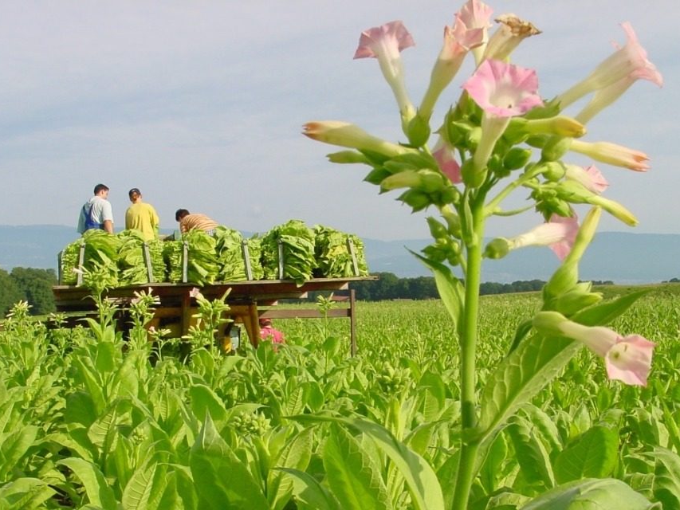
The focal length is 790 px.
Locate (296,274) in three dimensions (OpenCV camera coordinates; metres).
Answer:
(-0.52, 0.23, 9.24)

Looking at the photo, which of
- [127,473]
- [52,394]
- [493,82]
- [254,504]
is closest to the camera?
[493,82]

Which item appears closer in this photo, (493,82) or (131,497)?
(493,82)

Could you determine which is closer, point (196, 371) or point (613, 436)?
point (613, 436)

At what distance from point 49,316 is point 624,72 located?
7.06 metres

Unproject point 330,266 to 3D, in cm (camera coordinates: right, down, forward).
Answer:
(-12, 14, 953)

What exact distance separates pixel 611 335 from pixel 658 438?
1.94 meters

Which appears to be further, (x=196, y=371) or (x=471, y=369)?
(x=196, y=371)

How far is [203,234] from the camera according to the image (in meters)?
9.08

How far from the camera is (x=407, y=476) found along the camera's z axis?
1.36 m

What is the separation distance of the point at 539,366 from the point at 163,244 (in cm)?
798

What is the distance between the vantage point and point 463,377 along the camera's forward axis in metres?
1.36

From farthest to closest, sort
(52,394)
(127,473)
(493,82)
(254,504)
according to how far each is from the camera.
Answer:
(52,394), (127,473), (254,504), (493,82)

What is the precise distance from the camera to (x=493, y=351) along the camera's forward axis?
8699 millimetres

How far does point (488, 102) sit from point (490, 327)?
1290 cm

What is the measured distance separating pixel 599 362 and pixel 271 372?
3.63 meters

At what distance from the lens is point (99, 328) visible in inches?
168

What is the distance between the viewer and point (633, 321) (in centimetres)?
1366

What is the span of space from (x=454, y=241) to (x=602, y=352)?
334 millimetres

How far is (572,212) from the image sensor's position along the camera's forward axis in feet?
4.95

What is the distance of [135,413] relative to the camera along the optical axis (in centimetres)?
308

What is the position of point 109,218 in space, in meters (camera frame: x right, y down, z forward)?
(-3.24, -0.51, 10.89)

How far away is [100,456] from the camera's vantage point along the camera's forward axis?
2.90 m
